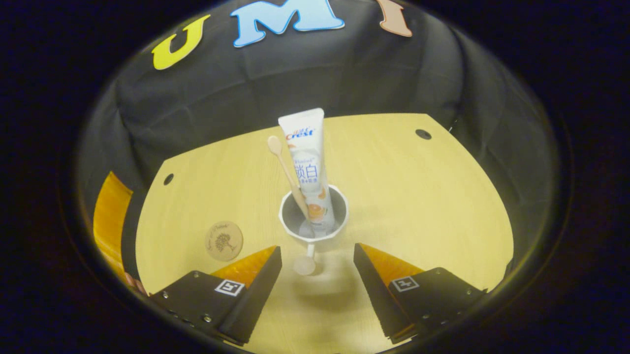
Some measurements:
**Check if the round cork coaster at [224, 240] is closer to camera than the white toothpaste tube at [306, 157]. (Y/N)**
N

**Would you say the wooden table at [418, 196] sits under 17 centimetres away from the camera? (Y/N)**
N

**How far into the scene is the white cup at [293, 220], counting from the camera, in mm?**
Roughly 201 millimetres from the viewpoint.

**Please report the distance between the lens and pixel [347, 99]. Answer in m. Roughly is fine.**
Depth: 0.47 metres.

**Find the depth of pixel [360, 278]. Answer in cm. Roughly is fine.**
Roughly 19 centimetres.

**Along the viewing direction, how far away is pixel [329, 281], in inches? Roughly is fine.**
It's 7 inches away.

